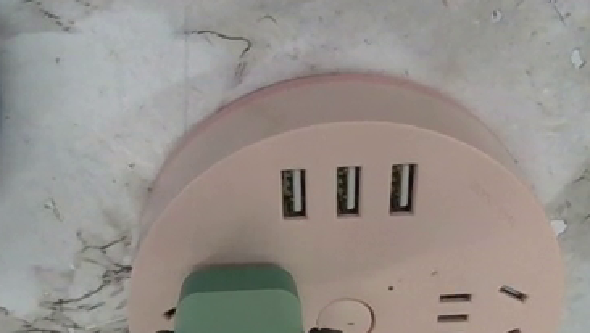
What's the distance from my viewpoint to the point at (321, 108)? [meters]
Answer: It's 0.156 meters away.
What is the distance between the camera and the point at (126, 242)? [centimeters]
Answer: Roughly 19.1 centimeters.
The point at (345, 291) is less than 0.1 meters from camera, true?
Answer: no
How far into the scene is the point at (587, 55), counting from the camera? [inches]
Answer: 6.9 inches, roughly.
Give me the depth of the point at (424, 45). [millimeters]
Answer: The camera is 172 millimeters from the point at (424, 45).
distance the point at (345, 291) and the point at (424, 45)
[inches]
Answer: I'd say 2.4 inches.
